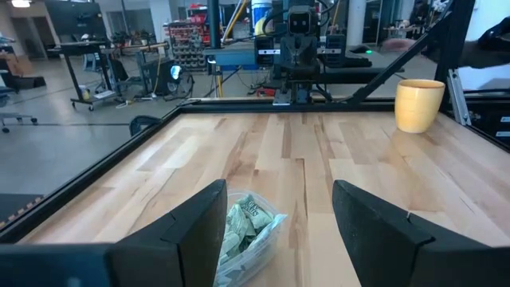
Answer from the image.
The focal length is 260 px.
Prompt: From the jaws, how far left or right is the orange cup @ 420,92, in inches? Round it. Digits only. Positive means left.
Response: -10

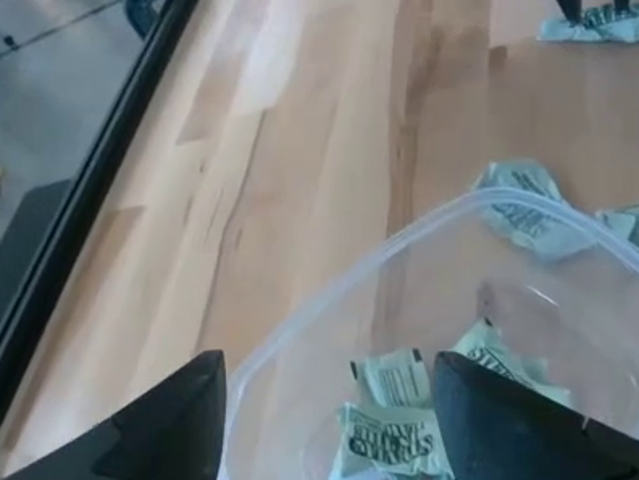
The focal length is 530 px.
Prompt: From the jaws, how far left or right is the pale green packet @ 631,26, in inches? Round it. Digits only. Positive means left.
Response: -6

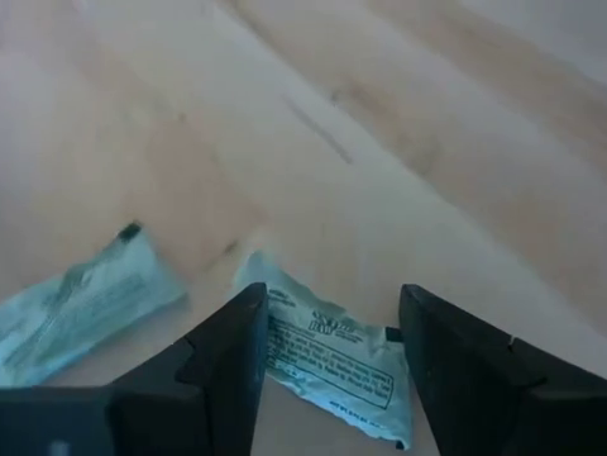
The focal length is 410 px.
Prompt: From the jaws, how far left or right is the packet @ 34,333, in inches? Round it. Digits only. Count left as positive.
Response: 3

